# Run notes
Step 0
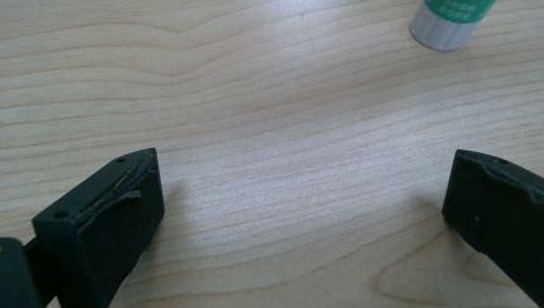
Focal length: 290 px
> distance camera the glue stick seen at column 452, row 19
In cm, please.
approximately 11.0 centimetres
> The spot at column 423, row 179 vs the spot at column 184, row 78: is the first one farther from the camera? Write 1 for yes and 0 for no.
0
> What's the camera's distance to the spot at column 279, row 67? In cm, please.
approximately 12.1 centimetres
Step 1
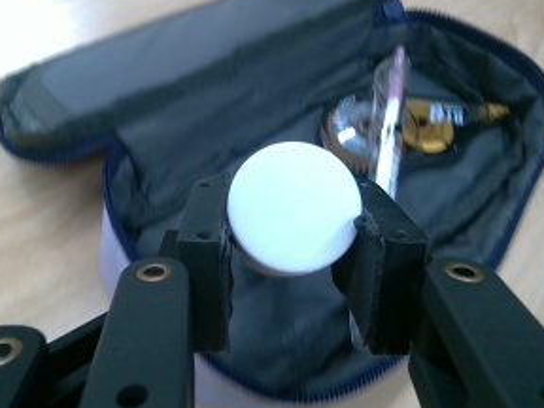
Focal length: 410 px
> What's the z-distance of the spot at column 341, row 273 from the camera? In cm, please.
approximately 10.1 centimetres
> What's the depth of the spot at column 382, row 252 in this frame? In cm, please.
approximately 7.9 centimetres
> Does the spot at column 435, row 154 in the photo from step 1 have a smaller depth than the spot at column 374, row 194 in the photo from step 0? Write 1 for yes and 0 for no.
0
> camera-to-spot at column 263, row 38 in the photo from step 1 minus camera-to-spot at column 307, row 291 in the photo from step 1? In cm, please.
approximately 2.4 centimetres
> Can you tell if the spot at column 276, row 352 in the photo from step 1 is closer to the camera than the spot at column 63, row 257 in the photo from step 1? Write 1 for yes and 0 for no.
1
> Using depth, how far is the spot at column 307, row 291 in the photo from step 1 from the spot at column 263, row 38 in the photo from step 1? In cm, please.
approximately 11.2 centimetres
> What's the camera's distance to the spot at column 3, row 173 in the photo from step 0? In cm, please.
approximately 10.3 centimetres
